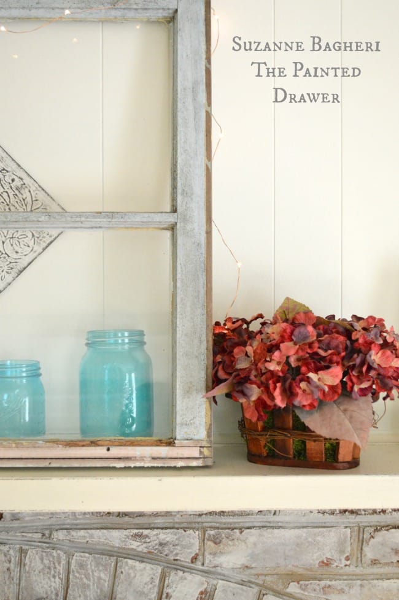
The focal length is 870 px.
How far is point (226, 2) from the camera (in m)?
1.180
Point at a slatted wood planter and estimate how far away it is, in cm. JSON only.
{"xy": [295, 445], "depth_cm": 101.3}
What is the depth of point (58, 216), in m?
1.027
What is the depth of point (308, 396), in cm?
96.2
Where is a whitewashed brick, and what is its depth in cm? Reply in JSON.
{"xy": [140, 541], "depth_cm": 119.7}
